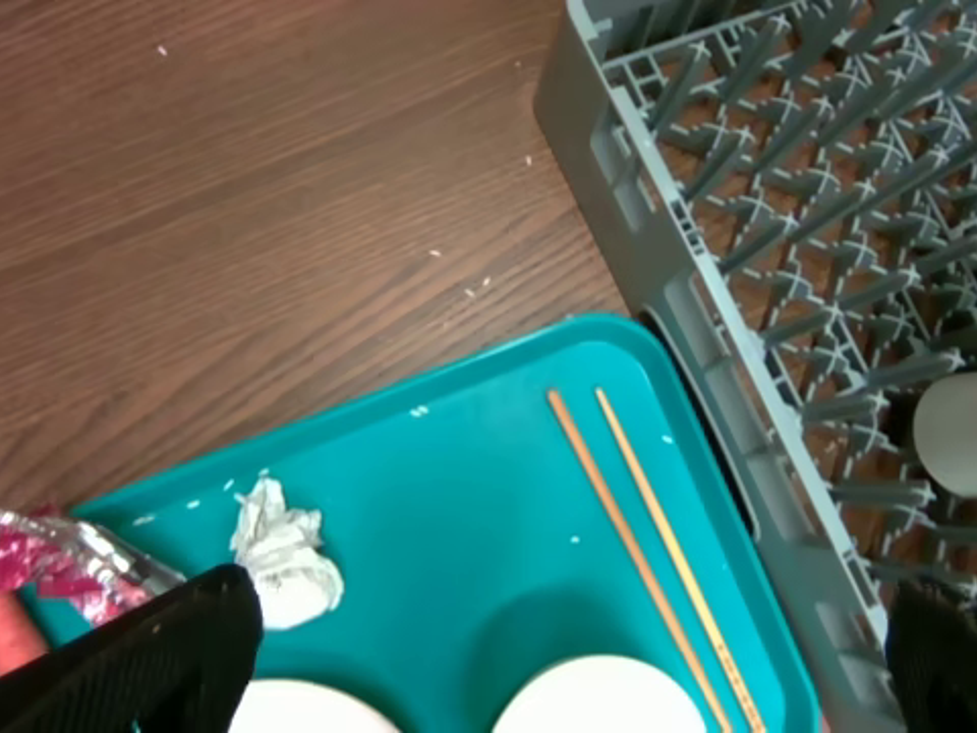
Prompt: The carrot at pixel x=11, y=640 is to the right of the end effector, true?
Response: No.

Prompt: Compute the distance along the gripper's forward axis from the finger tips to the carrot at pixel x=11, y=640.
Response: Close to 6.2 inches.

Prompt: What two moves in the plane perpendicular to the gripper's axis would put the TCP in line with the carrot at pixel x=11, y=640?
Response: Shift 10.8 inches left and 7.4 inches down.

